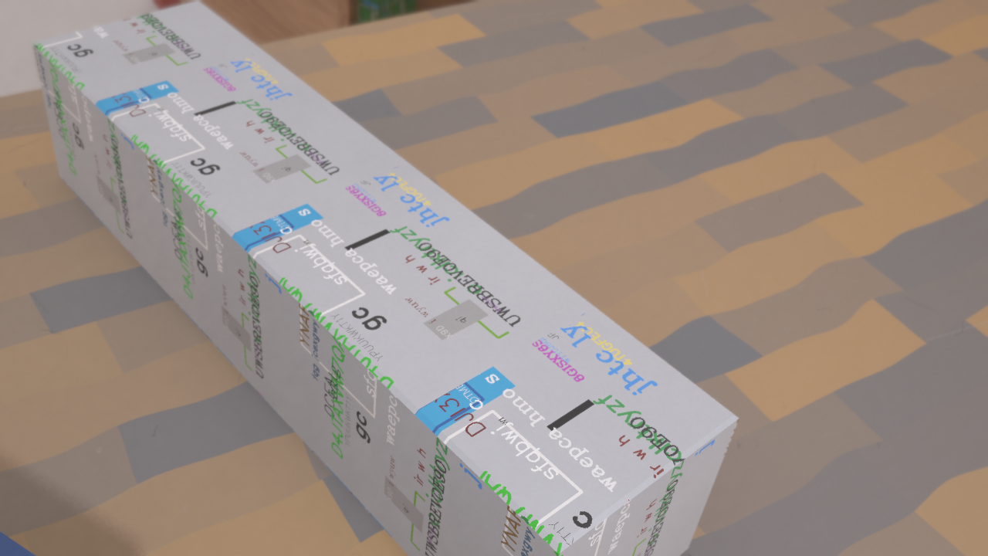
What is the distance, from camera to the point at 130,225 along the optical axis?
0.24 metres

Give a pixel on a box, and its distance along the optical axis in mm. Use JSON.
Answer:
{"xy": [377, 303], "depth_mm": 189}

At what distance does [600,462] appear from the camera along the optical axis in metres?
0.17

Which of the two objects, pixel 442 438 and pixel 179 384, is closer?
pixel 442 438

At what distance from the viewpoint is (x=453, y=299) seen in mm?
193

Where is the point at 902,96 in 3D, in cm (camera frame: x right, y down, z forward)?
(14.0, -6.2, 35.4)

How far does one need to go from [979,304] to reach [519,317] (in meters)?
0.15

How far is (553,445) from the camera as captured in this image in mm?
169

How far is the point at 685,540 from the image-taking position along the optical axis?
0.651 ft

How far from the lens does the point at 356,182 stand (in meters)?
0.22

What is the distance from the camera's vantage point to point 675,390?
181 mm

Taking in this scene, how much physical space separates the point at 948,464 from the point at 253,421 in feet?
0.50

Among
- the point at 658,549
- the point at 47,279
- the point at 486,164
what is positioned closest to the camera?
the point at 658,549

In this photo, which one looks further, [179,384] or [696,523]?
[179,384]

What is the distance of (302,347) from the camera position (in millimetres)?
195

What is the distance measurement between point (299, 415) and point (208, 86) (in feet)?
0.27

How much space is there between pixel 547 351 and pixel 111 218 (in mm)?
126

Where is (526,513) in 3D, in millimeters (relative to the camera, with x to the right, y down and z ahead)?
(5, 36, 158)
